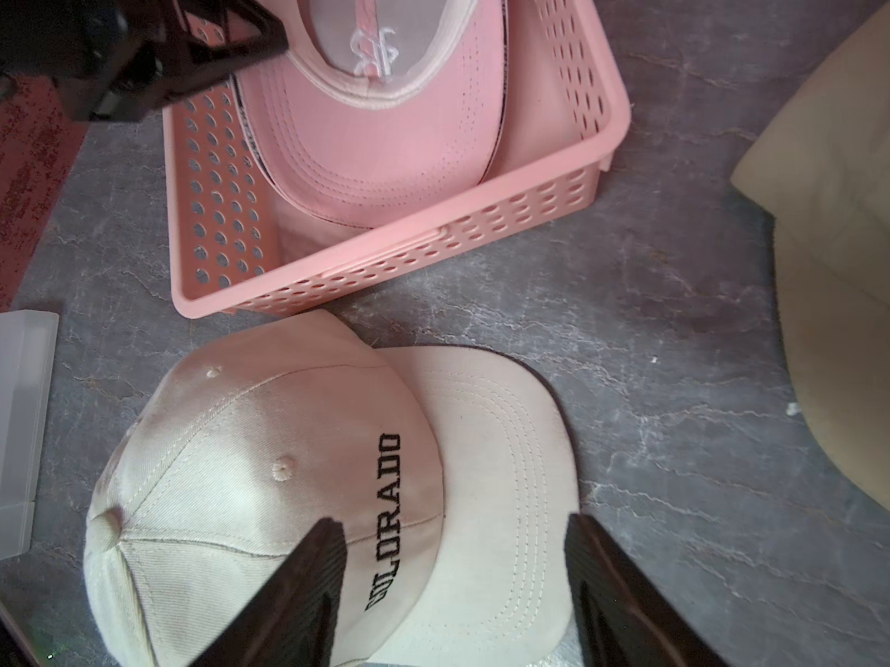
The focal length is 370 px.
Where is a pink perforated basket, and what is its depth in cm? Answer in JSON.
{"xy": [243, 260], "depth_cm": 26.5}
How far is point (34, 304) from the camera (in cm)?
39.5
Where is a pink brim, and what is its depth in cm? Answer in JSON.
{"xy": [358, 165], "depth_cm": 26.7}
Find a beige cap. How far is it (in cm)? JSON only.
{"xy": [866, 168], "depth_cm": 15.4}
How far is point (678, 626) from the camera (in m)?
0.060
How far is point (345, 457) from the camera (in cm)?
17.6
